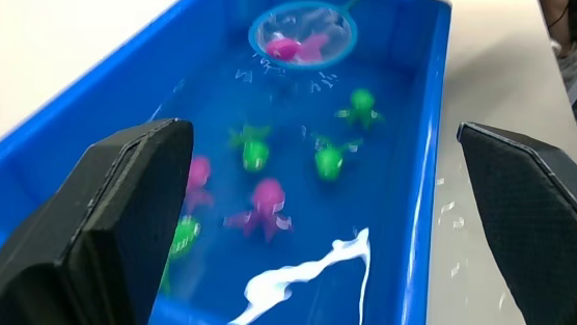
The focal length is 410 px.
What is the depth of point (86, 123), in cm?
21.8
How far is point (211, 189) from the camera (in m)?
0.250
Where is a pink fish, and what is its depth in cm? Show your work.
Location: (269, 194)
Edges: (247, 236), (284, 195)
Size in pixels = √((284 − 247)² + (236 − 195)²) = 55 px
True size ≈ 3.1 cm
Distance from the camera = focal length × true size ÷ size in pixels = 410 × 3.1 ÷ 55 = 23.1 cm
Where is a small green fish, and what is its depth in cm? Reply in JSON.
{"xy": [329, 156], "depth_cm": 26.3}
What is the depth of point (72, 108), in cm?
20.7
